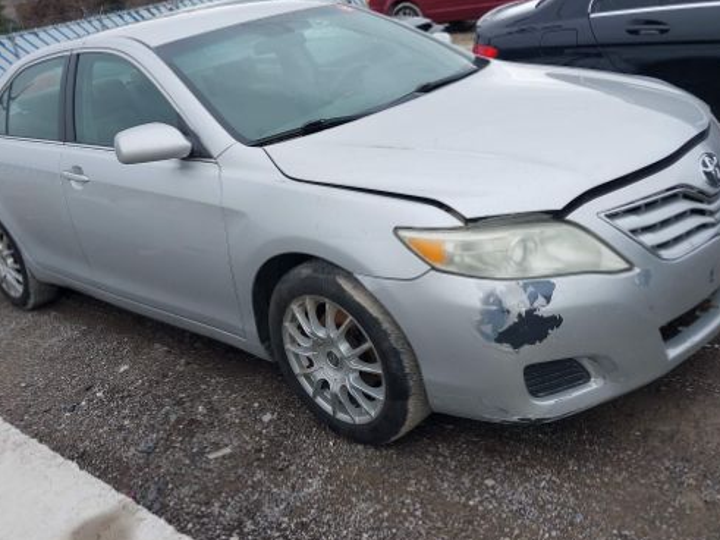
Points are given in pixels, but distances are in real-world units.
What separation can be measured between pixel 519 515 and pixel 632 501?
1.15 feet

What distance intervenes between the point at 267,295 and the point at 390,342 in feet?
2.18

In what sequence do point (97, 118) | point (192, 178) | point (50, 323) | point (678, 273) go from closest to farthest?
point (678, 273) → point (192, 178) → point (97, 118) → point (50, 323)

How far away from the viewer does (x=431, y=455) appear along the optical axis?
303cm

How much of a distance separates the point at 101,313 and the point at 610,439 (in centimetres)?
310

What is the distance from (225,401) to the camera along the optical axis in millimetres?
3628

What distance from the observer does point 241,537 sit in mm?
2795

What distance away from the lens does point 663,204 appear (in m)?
2.74

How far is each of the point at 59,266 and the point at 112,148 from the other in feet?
3.14

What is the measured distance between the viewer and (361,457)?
3.08 metres

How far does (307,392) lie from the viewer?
3200 mm

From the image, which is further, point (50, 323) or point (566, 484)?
point (50, 323)

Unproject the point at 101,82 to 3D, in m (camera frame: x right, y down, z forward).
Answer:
(-1.22, -0.88, 3.90)

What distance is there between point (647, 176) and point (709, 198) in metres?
0.29

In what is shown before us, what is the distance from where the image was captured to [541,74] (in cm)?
382

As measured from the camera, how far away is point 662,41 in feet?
15.8

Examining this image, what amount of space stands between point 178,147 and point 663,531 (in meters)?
2.13

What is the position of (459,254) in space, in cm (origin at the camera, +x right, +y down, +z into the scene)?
(30, -5, 257)

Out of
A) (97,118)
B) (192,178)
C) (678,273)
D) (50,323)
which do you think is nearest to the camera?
(678,273)

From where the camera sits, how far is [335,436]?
3.22m

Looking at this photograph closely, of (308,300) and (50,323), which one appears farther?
(50,323)

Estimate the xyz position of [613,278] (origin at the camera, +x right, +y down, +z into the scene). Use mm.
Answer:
(757, 24, 2554)

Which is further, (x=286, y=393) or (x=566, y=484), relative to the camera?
(x=286, y=393)
